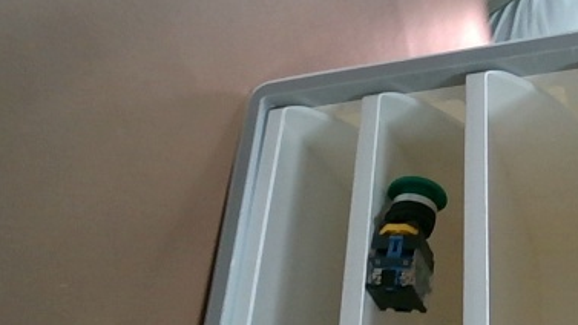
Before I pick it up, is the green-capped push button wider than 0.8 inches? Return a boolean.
True
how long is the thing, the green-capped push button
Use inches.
3
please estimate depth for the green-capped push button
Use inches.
13
